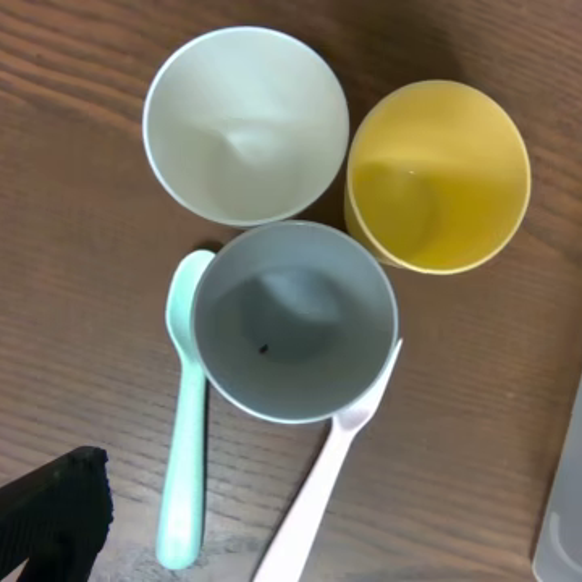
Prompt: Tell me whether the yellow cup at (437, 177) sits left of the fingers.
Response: No.

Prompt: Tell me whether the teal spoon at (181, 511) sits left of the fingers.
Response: Yes.

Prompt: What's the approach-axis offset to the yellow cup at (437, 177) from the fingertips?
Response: Something like 21.2 centimeters.

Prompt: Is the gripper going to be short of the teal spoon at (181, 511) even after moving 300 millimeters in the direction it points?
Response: No.

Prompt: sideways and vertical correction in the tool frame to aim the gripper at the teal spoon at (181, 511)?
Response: Shift 8.6 centimeters to the left and 14.3 centimeters down.

